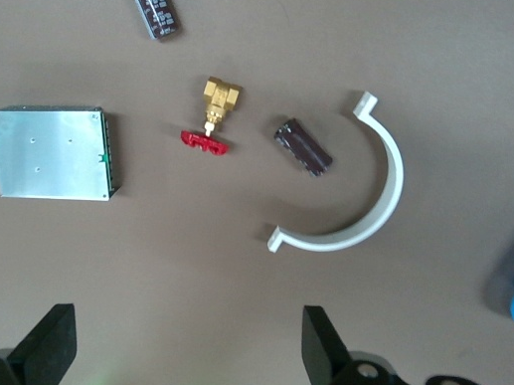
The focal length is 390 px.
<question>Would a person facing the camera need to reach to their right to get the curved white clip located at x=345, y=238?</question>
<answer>No</answer>
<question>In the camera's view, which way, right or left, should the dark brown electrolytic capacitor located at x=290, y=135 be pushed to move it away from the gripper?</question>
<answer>Right</answer>
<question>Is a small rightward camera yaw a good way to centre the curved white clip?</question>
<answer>Yes</answer>
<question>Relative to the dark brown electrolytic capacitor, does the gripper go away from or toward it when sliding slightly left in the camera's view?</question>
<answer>Away from</answer>
